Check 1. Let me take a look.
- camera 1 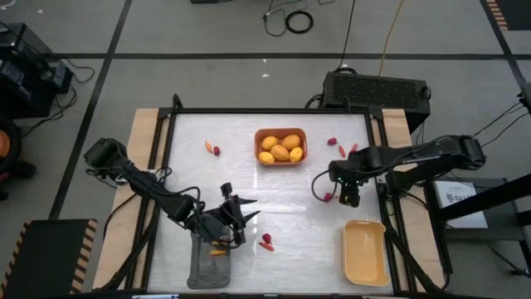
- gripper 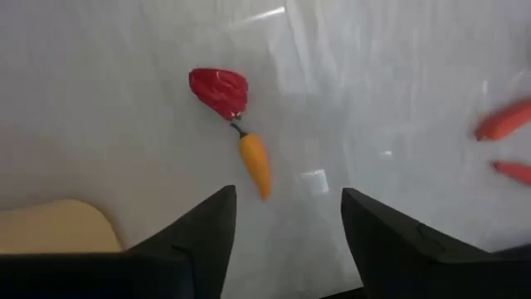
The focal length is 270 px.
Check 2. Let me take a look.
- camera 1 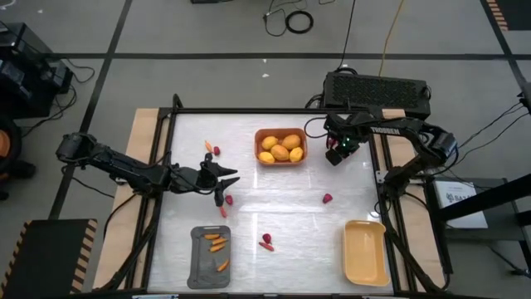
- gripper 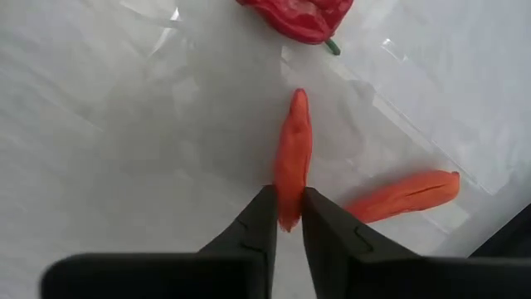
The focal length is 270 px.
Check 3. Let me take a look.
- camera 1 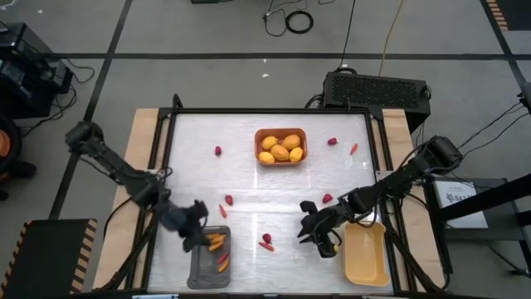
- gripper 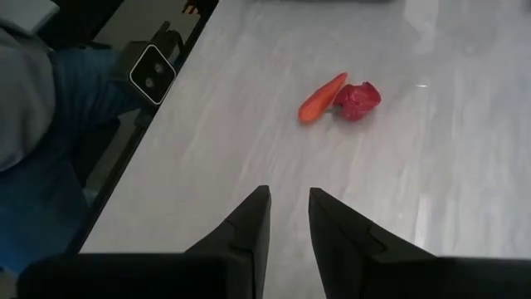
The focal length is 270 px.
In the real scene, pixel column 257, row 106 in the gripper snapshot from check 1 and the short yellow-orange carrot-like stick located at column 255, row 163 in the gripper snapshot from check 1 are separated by 4 centimeters, point to point.
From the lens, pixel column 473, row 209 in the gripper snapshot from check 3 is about 17 centimeters away.
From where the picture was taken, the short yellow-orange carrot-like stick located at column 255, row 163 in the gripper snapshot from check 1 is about 19 centimeters away.
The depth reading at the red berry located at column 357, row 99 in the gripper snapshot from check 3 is 20 centimeters.
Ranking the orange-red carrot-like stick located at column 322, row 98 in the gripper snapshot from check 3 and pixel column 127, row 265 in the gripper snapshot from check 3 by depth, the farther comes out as the orange-red carrot-like stick located at column 322, row 98 in the gripper snapshot from check 3.
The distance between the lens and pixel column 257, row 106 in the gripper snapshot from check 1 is 19 centimeters.
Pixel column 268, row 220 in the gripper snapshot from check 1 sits 21 centimeters from the camera.
